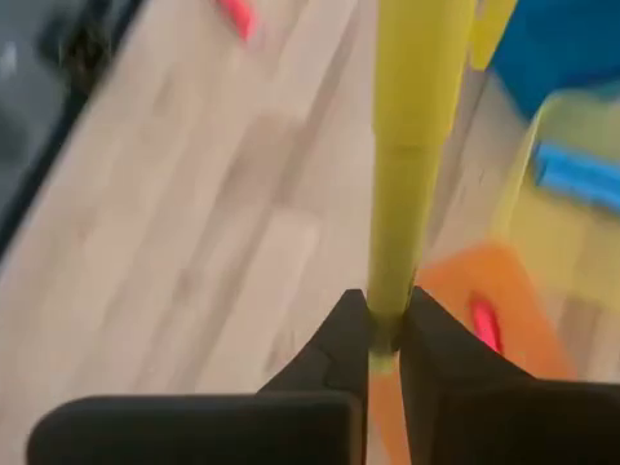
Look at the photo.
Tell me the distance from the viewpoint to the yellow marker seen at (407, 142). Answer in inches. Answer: 2.3 inches
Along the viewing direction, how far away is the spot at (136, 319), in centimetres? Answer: 34.9 centimetres
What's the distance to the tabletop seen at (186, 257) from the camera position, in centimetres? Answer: 35.7 centimetres
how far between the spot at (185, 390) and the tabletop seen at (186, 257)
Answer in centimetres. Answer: 10.6 centimetres
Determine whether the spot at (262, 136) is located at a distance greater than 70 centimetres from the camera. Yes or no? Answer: no
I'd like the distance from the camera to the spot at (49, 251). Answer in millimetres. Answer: 370 millimetres
